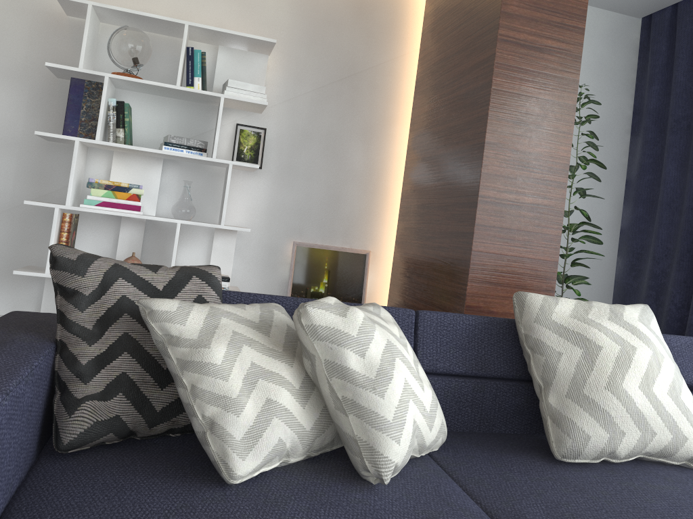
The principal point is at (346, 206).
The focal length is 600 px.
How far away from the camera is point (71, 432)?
3.66ft

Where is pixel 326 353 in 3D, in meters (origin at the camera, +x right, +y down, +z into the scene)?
(-0.04, 0.30, 1.23)

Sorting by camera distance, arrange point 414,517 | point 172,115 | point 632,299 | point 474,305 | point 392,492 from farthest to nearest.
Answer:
point 632,299 > point 172,115 > point 474,305 > point 392,492 > point 414,517

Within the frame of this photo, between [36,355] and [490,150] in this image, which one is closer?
[36,355]

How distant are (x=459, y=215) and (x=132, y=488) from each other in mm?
2140

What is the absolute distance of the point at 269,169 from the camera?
3656mm

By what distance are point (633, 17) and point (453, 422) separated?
365 centimetres

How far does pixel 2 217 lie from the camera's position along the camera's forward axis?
3283 mm

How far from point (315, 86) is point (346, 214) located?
32.5 inches

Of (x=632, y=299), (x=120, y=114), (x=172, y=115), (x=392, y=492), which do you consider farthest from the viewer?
(x=632, y=299)

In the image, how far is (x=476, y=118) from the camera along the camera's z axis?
286 cm

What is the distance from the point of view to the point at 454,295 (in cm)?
283

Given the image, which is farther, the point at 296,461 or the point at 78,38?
the point at 78,38

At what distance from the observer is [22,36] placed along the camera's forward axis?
3317mm

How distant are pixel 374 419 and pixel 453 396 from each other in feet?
1.64

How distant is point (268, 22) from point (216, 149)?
0.93 metres

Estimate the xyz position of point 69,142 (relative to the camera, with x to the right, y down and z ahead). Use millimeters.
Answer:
(-1500, -347, 3236)

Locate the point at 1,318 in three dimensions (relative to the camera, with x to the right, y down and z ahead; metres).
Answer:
(-0.78, 0.25, 1.34)

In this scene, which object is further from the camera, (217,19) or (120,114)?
(217,19)

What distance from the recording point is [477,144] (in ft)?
9.23

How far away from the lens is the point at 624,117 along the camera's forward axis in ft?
13.7

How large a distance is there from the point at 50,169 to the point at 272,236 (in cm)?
130

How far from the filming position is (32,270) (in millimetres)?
3102
